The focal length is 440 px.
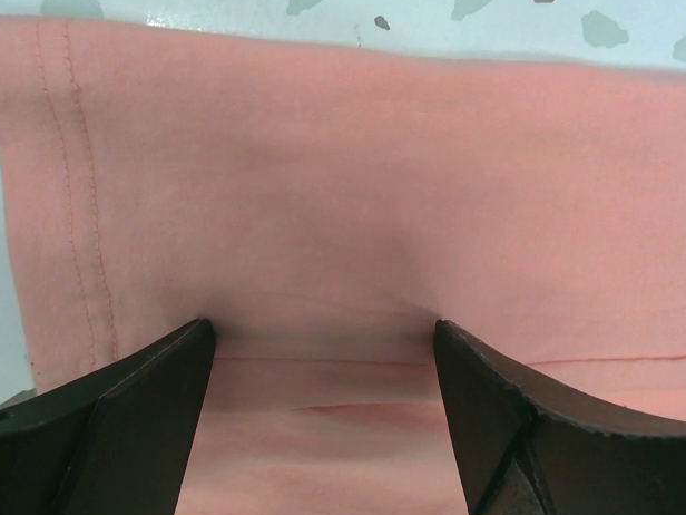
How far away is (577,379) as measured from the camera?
0.539ft

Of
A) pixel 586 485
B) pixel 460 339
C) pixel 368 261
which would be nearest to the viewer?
pixel 586 485

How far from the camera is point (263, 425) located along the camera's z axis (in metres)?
0.16

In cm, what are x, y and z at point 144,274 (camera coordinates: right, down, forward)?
(-6.7, 0.6, 14.5)

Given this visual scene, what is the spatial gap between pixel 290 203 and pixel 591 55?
0.11m

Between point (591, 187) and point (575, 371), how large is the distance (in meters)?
0.07

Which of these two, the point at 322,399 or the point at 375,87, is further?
the point at 322,399

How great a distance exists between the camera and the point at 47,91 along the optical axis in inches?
5.07

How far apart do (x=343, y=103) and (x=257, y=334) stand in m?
0.08

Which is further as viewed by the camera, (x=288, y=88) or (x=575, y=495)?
(x=288, y=88)

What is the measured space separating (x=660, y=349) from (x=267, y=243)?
6.06 inches

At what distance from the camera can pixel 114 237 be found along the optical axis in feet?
0.47

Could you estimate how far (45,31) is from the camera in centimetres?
12.5

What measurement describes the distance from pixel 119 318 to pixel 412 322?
0.334ft

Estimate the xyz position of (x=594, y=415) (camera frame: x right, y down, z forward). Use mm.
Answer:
(42, 26, 71)

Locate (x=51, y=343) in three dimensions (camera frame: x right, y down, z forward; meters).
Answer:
(-0.101, 0.030, 0.149)

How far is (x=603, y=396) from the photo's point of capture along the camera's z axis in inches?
6.57

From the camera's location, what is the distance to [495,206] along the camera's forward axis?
0.483 feet

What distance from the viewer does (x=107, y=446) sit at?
0.08m

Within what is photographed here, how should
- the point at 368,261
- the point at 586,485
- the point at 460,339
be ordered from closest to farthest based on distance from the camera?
1. the point at 586,485
2. the point at 460,339
3. the point at 368,261

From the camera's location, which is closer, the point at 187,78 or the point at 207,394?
the point at 187,78

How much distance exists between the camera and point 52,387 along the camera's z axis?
0.15m

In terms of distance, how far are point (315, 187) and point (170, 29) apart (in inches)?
2.50
